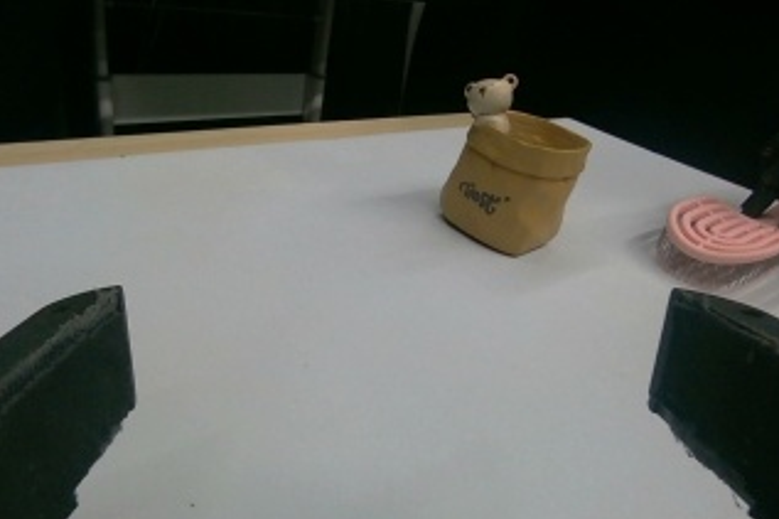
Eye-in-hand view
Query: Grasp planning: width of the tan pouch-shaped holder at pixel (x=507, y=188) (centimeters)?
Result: About 7.3 centimeters.
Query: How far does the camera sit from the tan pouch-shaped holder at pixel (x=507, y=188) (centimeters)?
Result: About 33.8 centimeters.
